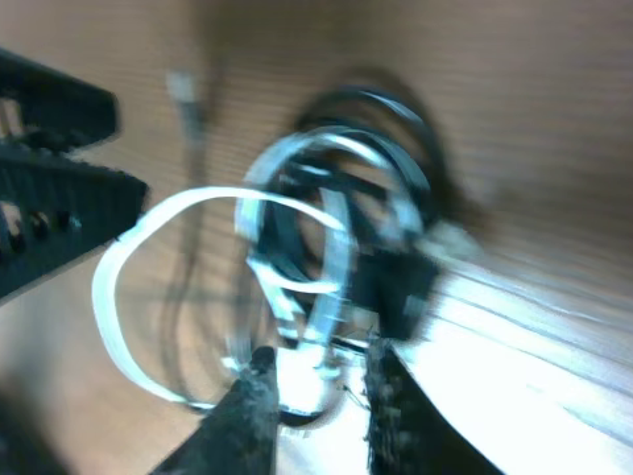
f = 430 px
Measured from the camera, the spot at pixel (505,197) is 141 millimetres away.
Measured from the camera, the spot at pixel (429,144) is 154 millimetres away.
Measured from the camera, the spot at pixel (73,48) is 286 millimetres away.
Measured from the camera, the spot at pixel (431,267) is 151 millimetres away.
Measured from the camera, the spot at pixel (459,280) is 151 millimetres away.
